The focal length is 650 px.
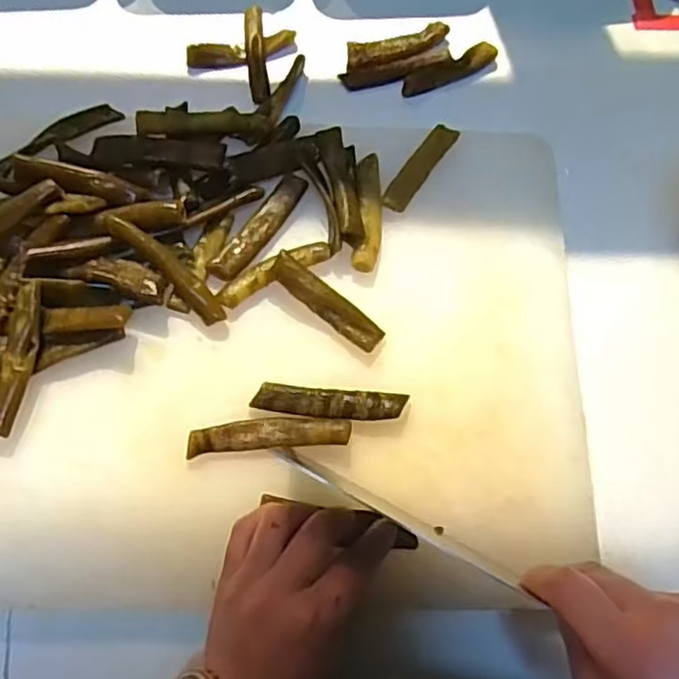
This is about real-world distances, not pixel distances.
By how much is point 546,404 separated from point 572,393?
0.02m

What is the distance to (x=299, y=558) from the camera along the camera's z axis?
0.32 metres

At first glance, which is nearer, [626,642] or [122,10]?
[626,642]

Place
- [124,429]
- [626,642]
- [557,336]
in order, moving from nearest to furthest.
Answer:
[626,642] → [124,429] → [557,336]

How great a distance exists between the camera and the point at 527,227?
1.499 feet

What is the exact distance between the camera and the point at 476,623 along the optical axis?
0.39 m

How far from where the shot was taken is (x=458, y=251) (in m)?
0.45

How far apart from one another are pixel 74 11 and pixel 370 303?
343 millimetres

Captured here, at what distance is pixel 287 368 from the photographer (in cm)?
40.8

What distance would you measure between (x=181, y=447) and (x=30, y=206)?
18.2cm

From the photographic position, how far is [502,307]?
1.435 ft

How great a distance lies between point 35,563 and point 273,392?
6.44 inches

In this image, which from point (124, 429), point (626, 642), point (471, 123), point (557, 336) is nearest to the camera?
point (626, 642)

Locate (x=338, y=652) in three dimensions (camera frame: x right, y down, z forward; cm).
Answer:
(-0.1, 15.6, 32.1)

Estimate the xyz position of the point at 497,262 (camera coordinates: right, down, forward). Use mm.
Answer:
(110, -53, 448)

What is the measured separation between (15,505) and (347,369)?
210 millimetres

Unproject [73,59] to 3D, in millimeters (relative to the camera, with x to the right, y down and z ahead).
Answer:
(-210, -221, 509)

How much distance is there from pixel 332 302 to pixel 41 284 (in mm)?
178

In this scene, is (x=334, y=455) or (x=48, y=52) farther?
(x=48, y=52)

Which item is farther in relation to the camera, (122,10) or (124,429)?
(122,10)

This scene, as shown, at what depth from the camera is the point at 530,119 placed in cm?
51.2

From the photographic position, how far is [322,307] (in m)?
0.41

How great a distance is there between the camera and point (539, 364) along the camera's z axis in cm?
42.2
